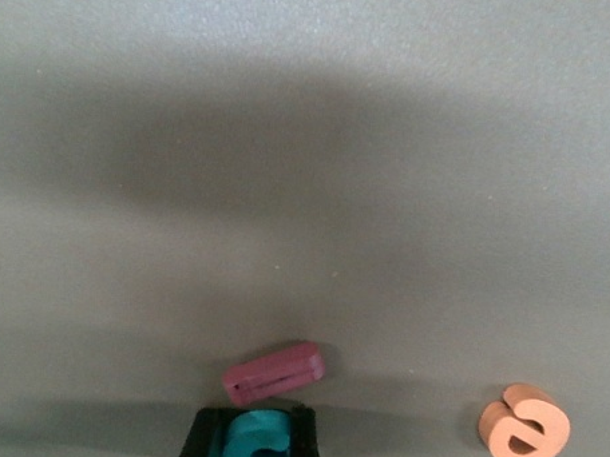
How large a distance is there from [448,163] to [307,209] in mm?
38

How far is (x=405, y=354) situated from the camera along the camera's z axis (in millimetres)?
151

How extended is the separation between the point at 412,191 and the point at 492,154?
22 millimetres

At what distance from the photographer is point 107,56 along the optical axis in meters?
0.118

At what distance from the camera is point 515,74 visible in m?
0.128

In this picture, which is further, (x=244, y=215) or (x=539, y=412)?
(x=539, y=412)

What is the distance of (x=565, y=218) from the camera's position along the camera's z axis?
142mm

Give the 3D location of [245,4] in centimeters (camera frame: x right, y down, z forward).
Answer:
(-1.3, -5.0, 11.7)

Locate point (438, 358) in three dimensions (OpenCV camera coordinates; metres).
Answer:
(0.039, 0.039, 0.153)

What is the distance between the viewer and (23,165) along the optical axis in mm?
124

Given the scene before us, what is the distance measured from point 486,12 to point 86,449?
0.162m

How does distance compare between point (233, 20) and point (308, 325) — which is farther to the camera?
point (308, 325)

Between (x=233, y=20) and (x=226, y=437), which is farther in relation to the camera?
(x=226, y=437)

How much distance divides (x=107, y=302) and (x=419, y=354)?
3.52 inches

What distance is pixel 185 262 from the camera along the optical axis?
5.35 inches

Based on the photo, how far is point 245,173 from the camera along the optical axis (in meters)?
0.130

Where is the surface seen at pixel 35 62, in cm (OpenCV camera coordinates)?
(-6.2, -3.8, 11.7)

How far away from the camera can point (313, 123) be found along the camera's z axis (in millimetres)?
127

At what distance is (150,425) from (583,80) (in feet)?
0.495

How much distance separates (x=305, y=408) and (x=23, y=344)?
3.25 inches

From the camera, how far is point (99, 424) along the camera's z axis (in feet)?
0.490
